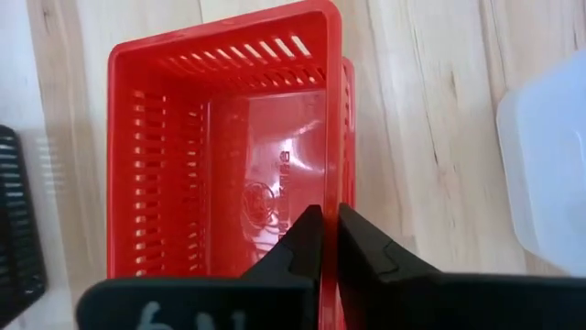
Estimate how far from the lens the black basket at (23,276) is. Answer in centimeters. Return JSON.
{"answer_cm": 20.4}

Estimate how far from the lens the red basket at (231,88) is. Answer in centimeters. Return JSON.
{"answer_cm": 16.6}

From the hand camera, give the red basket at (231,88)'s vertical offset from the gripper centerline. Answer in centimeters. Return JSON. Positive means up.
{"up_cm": 3.8}

